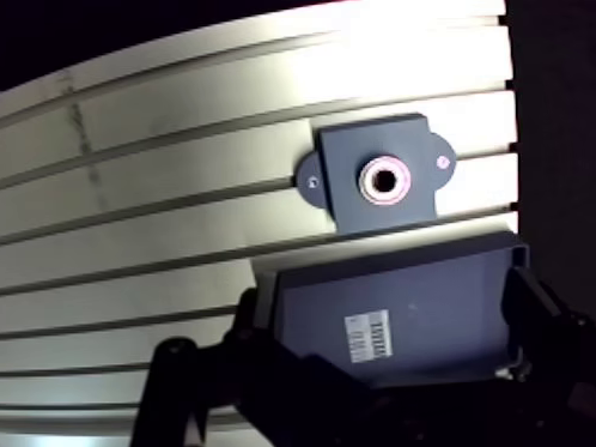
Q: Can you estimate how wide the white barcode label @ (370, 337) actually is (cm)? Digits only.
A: 3.6
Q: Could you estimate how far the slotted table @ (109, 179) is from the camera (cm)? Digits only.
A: 33.0
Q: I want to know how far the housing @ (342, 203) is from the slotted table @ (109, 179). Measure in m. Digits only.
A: 0.180
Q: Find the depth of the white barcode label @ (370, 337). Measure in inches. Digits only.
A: 15.2
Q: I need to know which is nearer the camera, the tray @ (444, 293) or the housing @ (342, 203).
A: housing
